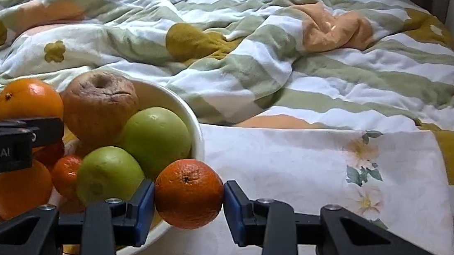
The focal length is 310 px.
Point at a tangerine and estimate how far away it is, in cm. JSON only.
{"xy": [188, 187], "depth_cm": 12.7}
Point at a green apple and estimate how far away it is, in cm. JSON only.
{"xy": [110, 172], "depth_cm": 19.8}
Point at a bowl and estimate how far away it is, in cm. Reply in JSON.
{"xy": [151, 94], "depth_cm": 29.6}
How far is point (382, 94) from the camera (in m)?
0.547
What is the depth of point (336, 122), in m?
0.472
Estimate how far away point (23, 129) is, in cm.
13.9
